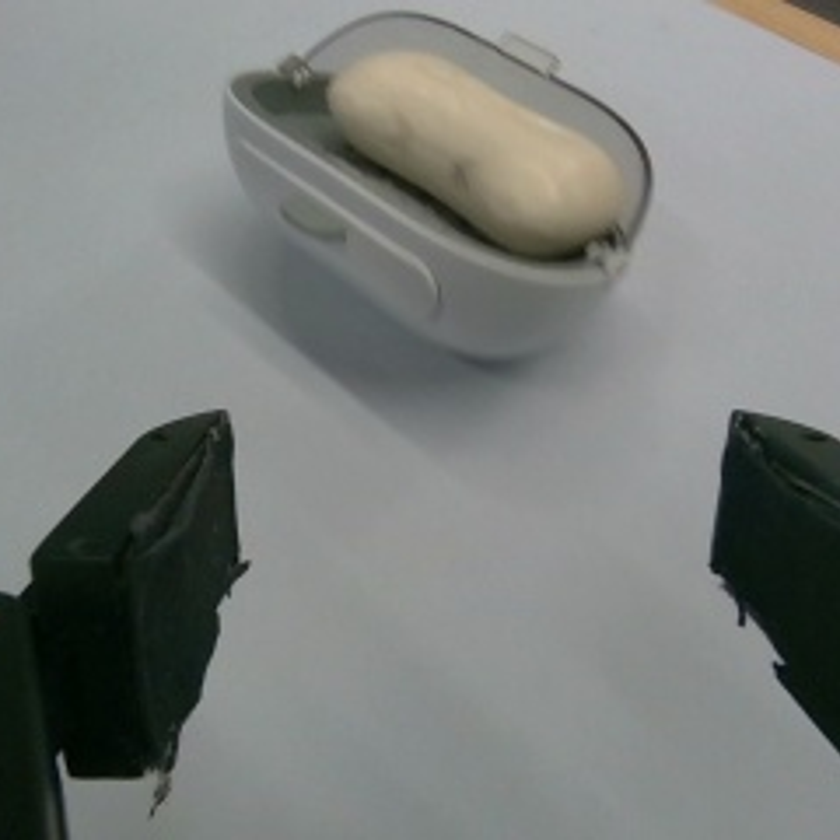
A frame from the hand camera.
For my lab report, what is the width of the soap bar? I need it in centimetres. 3.3
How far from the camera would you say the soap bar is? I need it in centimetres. 20.0
